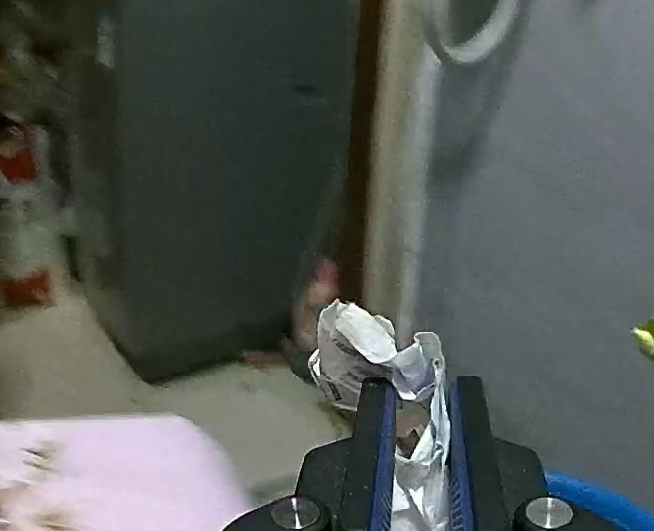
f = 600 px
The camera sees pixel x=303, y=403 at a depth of 1.25 meters.
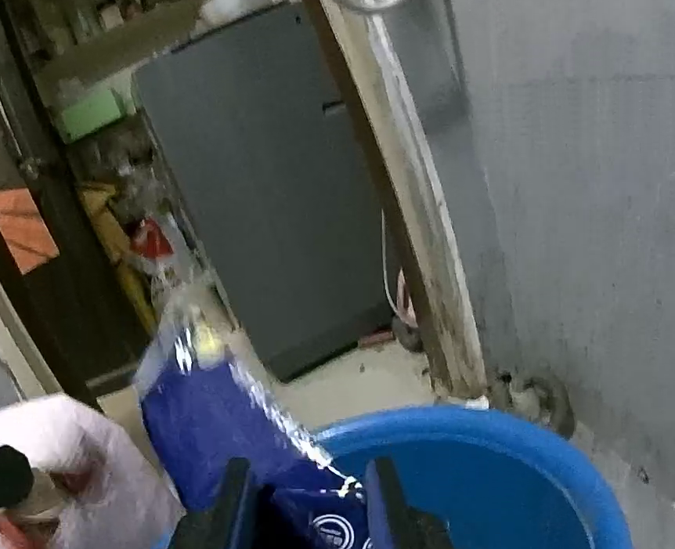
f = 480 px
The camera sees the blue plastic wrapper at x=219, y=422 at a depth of 0.13 meters.
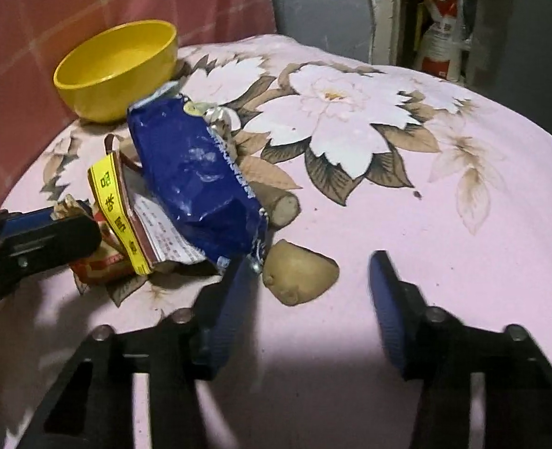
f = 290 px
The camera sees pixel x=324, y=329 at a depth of 0.11 meters.
